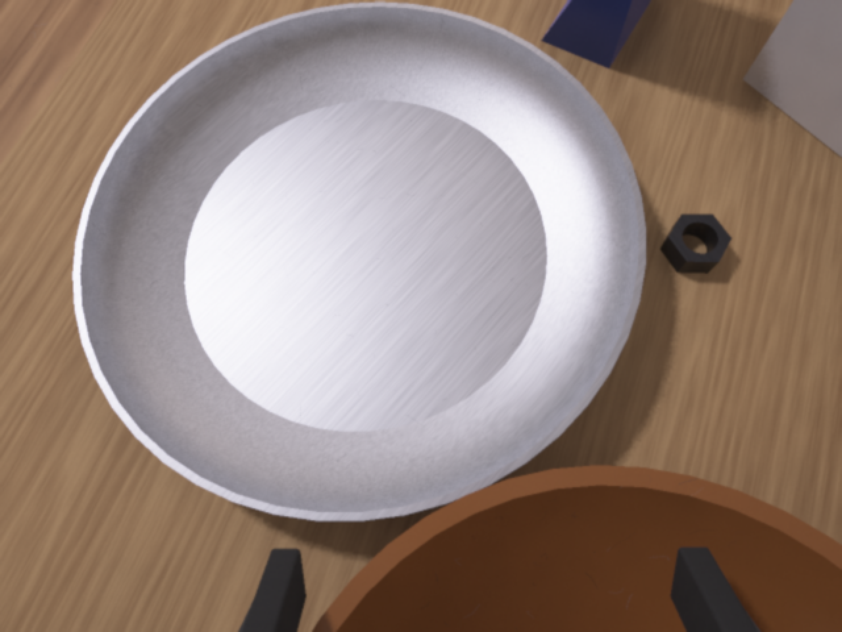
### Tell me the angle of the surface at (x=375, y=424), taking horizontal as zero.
around 2°

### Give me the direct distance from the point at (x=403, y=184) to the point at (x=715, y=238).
around 11.8cm

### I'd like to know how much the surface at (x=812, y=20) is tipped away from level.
around 90°

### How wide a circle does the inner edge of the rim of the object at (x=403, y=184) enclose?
around 19.2cm

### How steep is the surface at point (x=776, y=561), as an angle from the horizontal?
around 54°

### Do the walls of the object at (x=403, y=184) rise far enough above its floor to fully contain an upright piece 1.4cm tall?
yep

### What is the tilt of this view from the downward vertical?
around 20°

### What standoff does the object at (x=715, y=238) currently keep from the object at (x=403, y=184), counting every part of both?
around 1.8cm

